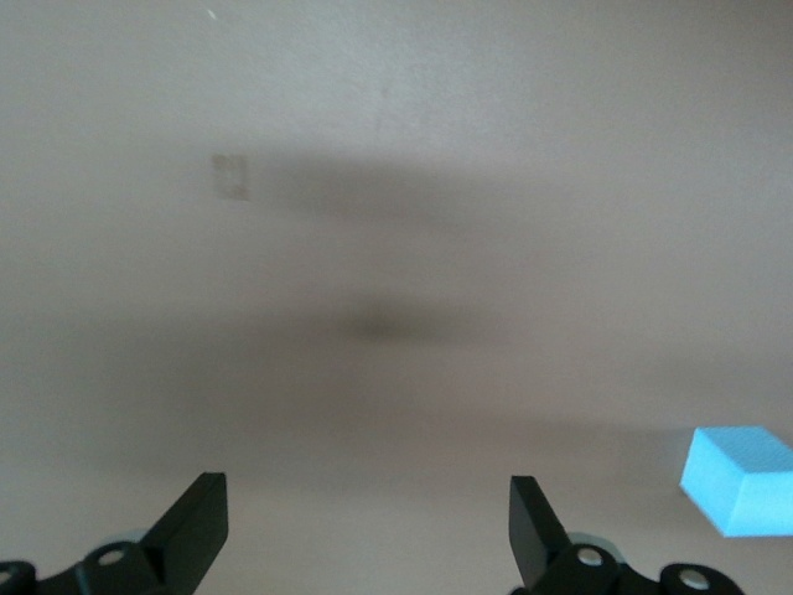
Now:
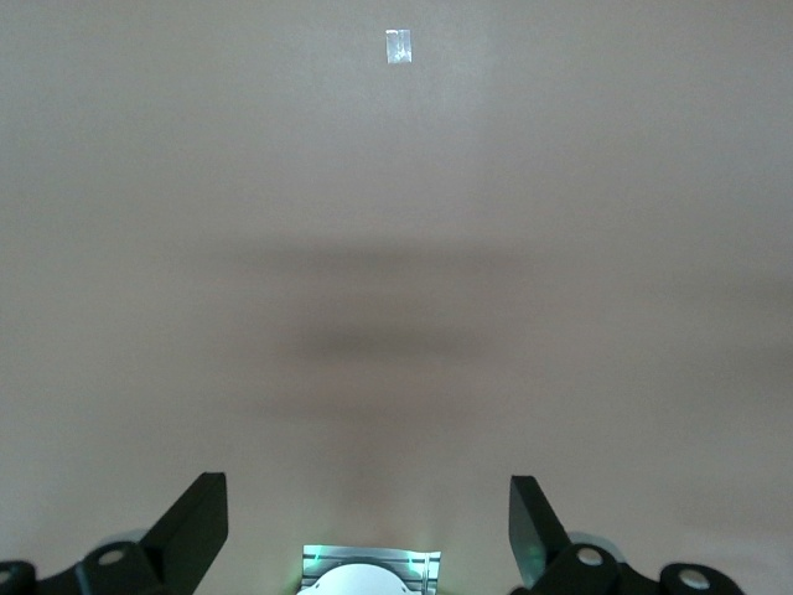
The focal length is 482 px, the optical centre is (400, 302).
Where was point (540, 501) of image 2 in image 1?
on the gripper
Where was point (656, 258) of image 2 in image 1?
[576, 476]
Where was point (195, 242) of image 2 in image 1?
out of view
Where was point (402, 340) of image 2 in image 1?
[234, 548]
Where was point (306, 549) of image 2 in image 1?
out of view
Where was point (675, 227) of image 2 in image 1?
[605, 443]
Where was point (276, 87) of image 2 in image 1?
[37, 217]
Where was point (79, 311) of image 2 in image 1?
out of view
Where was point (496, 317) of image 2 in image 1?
[362, 530]
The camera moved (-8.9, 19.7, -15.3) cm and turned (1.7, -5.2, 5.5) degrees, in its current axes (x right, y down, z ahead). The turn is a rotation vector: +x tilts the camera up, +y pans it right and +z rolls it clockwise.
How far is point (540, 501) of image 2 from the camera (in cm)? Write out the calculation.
Same point in image 1: it moves with the camera, so can't triangulate
Depth by eye ≈ 13.1 cm
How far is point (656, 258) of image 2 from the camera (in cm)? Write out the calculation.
Same point in image 1: (576, 476)
Lens distortion: small
With the camera's turn undone = (576, 476) rotated by (-1.7, 5.2, -5.5) degrees = (647, 479)
Parallax in y = 479 - 258 = 221 px
Pixels from centre = 479 - 302 = 177 px
Depth = (focal length * move down - pixels from centre * move ahead) / parallax = (482 * 19.7 - 177 * (-15.3)) / 221 = (9495.4 - (-2708.1)) / 221 = 12203.5 / 221 = 55.2 cm
